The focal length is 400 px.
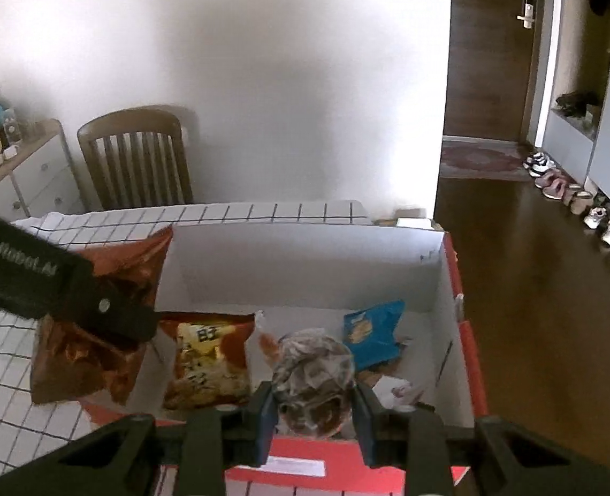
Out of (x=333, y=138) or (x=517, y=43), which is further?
(x=517, y=43)

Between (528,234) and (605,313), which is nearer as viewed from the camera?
(605,313)

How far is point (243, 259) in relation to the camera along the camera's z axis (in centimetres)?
40.4

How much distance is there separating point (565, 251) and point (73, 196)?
2.167 metres

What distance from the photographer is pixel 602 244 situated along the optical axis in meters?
1.707

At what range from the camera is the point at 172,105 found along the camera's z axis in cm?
115.9

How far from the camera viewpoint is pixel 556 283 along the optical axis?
4.919 ft

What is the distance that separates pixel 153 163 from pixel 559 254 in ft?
5.904

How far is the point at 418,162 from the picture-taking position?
123.0 centimetres

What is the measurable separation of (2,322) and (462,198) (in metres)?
2.125

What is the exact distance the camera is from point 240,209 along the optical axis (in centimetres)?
61.3

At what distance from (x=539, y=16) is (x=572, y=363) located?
230.2 centimetres

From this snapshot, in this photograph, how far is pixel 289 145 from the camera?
1.228m

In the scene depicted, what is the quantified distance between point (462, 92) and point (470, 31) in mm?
466

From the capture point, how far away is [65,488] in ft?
0.165

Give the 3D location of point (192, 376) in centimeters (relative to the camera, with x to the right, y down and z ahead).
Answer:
(-9.4, 10.5, 31.1)

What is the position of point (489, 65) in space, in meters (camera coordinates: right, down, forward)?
(1.260, -1.322, 2.377)

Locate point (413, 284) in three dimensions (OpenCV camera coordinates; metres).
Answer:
(0.109, 0.035, 0.390)

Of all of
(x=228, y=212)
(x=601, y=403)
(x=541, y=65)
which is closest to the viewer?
(x=228, y=212)

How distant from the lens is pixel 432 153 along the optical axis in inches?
47.45

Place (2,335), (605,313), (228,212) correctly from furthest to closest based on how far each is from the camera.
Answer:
(605,313) > (228,212) > (2,335)

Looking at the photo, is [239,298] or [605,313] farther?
[605,313]

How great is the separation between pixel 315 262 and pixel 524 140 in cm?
289.0
